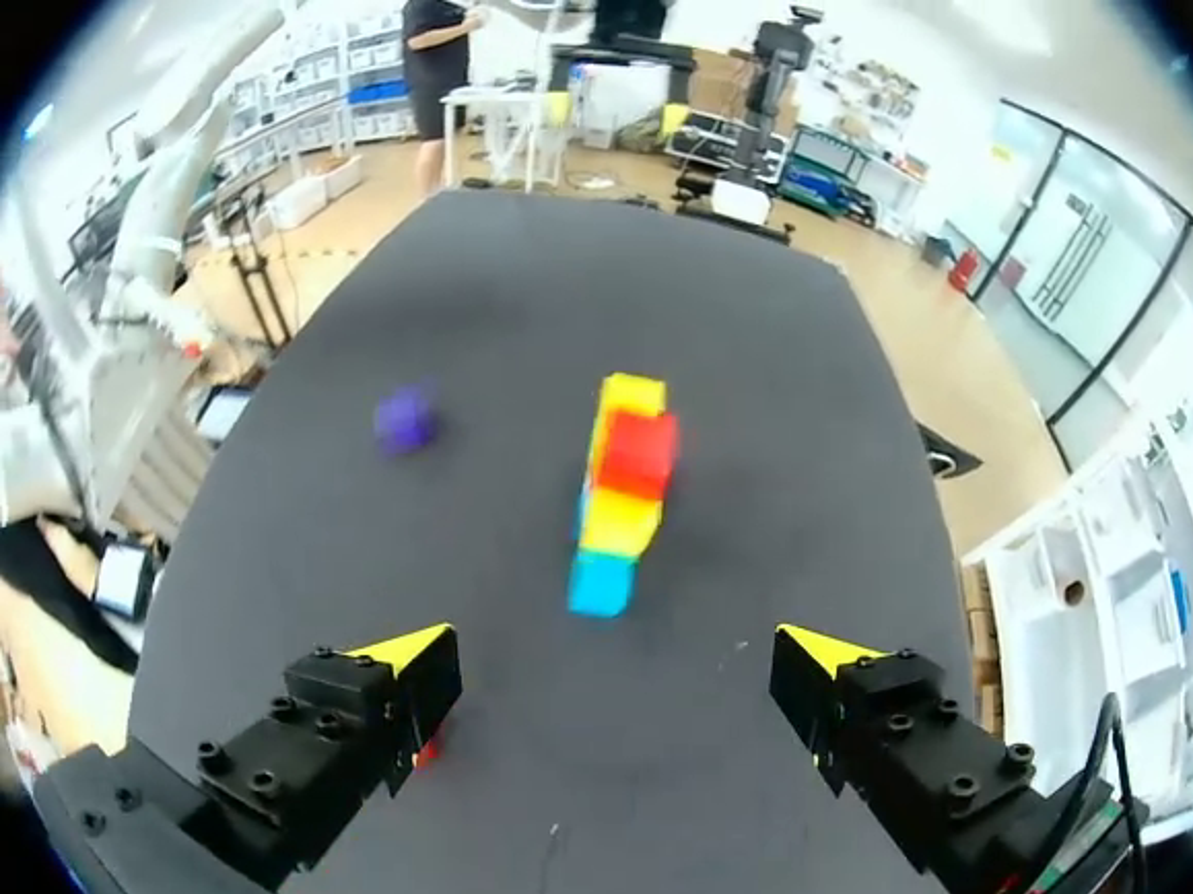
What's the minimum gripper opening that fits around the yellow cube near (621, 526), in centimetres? Approximately 3.3 centimetres.
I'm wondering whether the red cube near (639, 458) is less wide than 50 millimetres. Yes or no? Yes.
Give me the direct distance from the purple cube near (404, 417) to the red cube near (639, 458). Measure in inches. Approximately 7.2 inches.
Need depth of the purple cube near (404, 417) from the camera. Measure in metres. Approximately 0.270 metres.
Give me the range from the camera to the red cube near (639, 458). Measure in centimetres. Approximately 18.8 centimetres.
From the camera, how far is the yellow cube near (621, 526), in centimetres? Approximately 20.6 centimetres.
